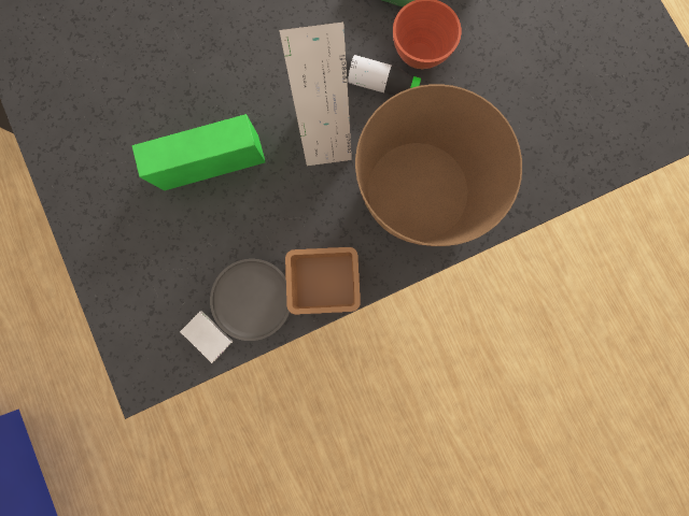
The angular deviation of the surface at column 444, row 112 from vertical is 10 degrees.
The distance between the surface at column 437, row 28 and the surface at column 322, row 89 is 10.8 inches.
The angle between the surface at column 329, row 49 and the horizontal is 61 degrees.
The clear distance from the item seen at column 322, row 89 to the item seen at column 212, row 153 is 2.8 inches.
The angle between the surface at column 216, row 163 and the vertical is 0 degrees.
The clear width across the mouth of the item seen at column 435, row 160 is 8.7 inches.
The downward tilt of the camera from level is 85 degrees.
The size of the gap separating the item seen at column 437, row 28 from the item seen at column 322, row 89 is 4.4 inches.
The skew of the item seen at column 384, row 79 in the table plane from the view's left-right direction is 16 degrees.
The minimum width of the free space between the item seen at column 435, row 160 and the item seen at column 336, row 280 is 2.1 inches.
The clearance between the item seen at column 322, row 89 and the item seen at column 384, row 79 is 1.3 inches.
